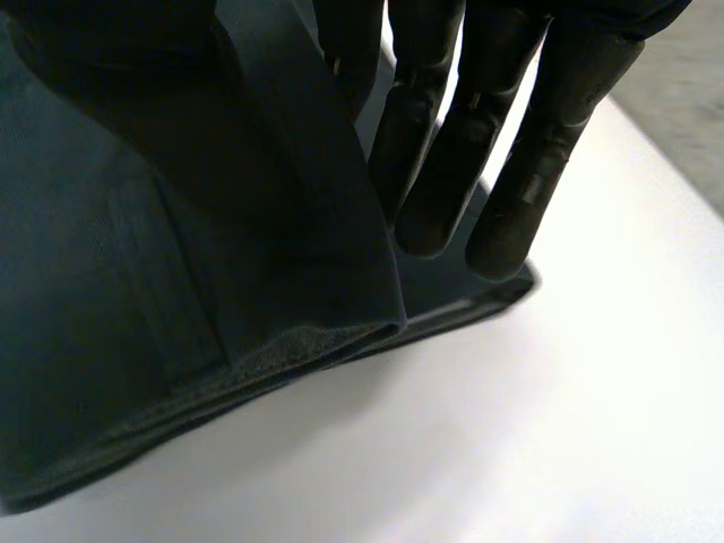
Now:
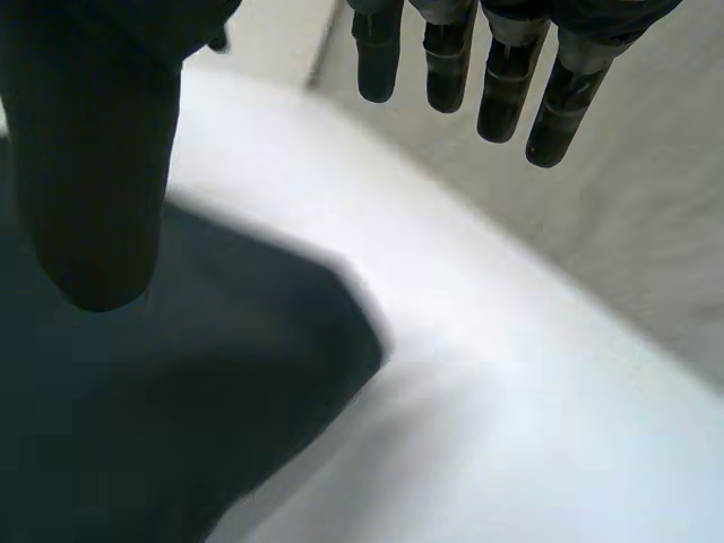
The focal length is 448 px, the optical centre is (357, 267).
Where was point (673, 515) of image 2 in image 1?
[603, 244]
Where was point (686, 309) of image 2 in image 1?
[695, 112]
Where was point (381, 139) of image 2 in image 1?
out of view
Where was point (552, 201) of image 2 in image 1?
out of view
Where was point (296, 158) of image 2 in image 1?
out of view
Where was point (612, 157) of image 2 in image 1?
out of view
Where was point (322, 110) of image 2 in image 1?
out of view
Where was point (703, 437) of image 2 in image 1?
[660, 213]
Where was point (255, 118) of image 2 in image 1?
out of view
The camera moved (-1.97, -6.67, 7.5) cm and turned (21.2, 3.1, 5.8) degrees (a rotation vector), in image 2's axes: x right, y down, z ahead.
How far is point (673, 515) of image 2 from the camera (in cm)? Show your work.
Match in image 1: (603, 244)
Lens distortion: small
Without the rotation = (603, 244) rotated by (-21.2, -3.1, -5.8) degrees = (586, 388)
Disparity in y = 388 - 515 = -127 px
Pixels from centre = 388 - 267 = 121 px
Depth = (focal length * move down - pixels from centre * move ahead) / disparity = (448 * (-6.67) - 121 * 7.5) / (-127) = (-2988.16 - 907.5) / (-127) = -3895.66 / (-127) = 30.7 cm
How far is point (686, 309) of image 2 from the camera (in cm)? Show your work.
Match in image 1: (695, 112)
Lens distortion: small
Without the rotation = (695, 112) rotated by (-21.2, -3.1, -5.8) degrees = (631, 257)
Disparity in x = 631 - 686 = -55 px
Pixels from centre = 631 - 357 = 274 px
Depth = (focal length * move right - pixels from centre * move ahead) / disparity = (448 * (-1.97) - 274 * 7.5) / (-55) = (-882.56 - 2055) / (-55) = -2937.56 / (-55) = 53.4 cm
